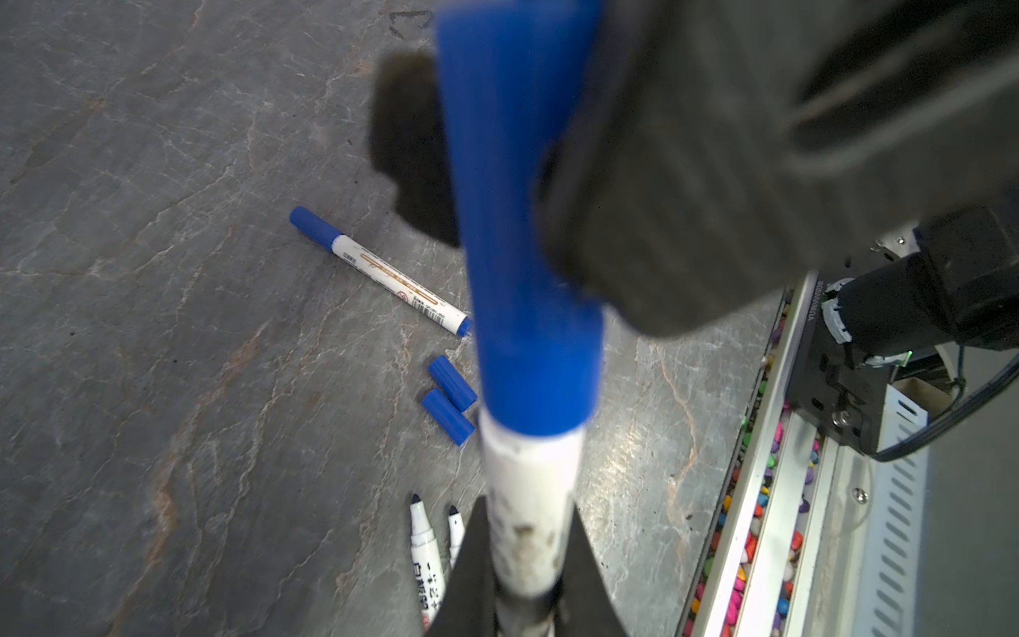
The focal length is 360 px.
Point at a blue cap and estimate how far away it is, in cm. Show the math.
Location: (437, 403)
Opposite edges: (427, 393), (467, 438)
Size in pixels = √((467 − 427)² + (438 − 393)²) = 60 px
True size ≈ 3.4 cm
Depth = focal length × true size / size in pixels = 360 × 3.4 / 60 = 20.4 cm
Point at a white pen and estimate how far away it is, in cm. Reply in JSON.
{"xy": [430, 580], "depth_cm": 18.3}
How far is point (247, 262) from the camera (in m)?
0.232
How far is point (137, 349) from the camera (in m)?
0.204
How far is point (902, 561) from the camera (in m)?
0.245
